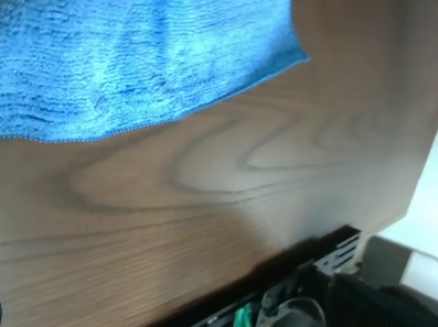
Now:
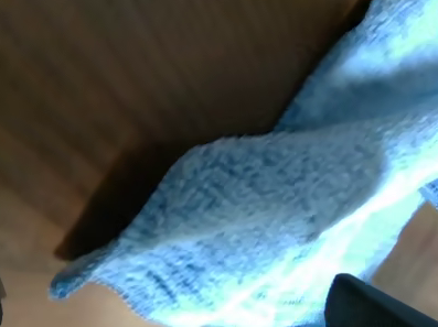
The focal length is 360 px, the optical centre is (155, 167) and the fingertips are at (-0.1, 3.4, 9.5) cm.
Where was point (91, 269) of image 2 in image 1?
out of view
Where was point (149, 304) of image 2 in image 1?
[41, 132]
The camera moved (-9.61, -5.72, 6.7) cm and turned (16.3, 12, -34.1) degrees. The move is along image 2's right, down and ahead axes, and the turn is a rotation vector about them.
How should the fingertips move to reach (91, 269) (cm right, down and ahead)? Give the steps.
In image 1: out of view, so can't triangulate
Estimated depth ≈ 9.4 cm
Right of the camera = (x − centre x) × depth / focal length = (91 − 155) × 9.4 / 360 = -1.7 cm
Down from the camera = (y − centre y) × depth / focal length = (269 − 167) × 9.4 / 360 = 2.7 cm
From the fingertips = (right, down, depth) − fingertips = (-1.7, 2.7, 9.4) − (-0.1, 3.4, 9.5) = (-1.6, -0.7, -0.1) cm
Would the fingertips close on that exact spot? yes
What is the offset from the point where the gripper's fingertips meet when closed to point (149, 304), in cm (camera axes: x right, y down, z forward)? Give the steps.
In image 1: (41, 132)
Lens distortion: small
Corrected for the turn = (41, 132) rotated by (-16.3, -12, 34.1) degrees = (-30, 145)
Disparity in x = -30 − 149 = -179 px
Pixels from centre = -30 − 155 = -185 px
Depth = (focal length × move right − pixels from centre × move ahead) / disparity = (360 × (-9.61) − (-185) × 6.7) / (-179) = (-3459.6 − (-1239.5)) / (-179) = -2220.1 / (-179) = 12.4 cm
Right of the camera = (x − centre x) × depth / focal length = (149 − 155) × 12.4 / 360 = -0.2 cm
Down from the camera = (y − centre y) × depth / focal length = (304 − 167) × 12.4 / 360 = 4.7 cm
From the fingertips = (right, down, depth) − fingertips = (-0.2, 4.7, 12.4) − (-0.1, 3.4, 9.5) = (-0.1, 1.3, 2.9) cm
Would the fingertips close on that exact spot? no
